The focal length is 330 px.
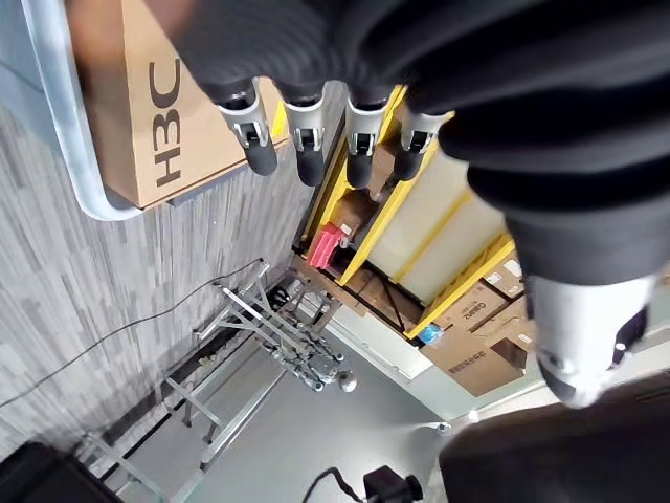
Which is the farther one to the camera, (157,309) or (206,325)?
(206,325)

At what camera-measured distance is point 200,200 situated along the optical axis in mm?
1421

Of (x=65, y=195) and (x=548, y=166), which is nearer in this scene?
(x=548, y=166)

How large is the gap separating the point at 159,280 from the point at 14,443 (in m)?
0.922

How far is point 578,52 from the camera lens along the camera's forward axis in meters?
0.057

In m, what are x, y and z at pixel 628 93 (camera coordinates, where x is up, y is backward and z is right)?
(0.031, -0.057, 0.050)

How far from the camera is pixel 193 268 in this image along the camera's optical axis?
1.744 metres

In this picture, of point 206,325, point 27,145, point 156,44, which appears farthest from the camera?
point 206,325

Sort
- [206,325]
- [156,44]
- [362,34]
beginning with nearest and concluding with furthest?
[362,34] < [156,44] < [206,325]

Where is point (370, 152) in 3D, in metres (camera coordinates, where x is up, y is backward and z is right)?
(0.057, -0.157, 0.013)

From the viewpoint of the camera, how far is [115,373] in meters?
1.766

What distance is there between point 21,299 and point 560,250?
1.388 metres

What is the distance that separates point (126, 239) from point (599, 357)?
1417mm

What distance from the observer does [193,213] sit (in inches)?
56.71

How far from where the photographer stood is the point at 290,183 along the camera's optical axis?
2057 millimetres

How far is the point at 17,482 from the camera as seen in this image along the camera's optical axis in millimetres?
1378

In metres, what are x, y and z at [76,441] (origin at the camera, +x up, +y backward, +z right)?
(-0.983, -1.890, -1.547)

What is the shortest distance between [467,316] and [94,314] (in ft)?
7.111

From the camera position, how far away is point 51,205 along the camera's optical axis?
897mm

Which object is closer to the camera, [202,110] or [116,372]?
[202,110]

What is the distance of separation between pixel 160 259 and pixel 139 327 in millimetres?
467

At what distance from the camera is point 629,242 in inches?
3.29

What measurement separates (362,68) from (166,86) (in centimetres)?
38.0
